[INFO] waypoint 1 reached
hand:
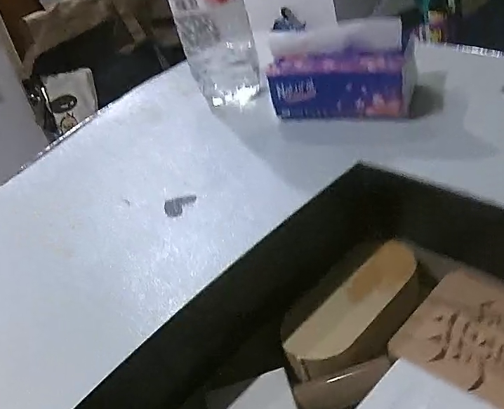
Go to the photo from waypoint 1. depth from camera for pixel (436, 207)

Roughly 0.238 meters

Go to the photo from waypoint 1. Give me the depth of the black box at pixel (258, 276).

Roughly 0.229 meters

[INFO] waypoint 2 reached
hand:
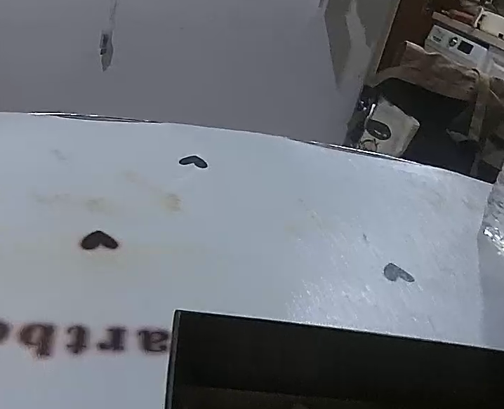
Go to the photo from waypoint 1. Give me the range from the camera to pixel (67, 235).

Roughly 0.409 meters

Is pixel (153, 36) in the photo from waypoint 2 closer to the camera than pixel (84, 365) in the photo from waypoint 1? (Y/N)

N

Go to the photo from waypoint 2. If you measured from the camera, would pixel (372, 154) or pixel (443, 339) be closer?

Pixel (443, 339)

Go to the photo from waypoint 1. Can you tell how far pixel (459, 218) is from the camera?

Roughly 0.230 meters

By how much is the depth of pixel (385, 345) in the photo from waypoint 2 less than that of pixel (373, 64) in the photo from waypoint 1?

0.184 meters

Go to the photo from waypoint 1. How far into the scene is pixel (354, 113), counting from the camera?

Roughly 0.438 meters

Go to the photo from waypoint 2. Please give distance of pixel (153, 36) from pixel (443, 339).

Roughly 0.928 meters

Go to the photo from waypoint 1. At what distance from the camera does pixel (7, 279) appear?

Roughly 0.385 meters

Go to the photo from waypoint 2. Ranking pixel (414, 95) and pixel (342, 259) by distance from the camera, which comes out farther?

Pixel (414, 95)

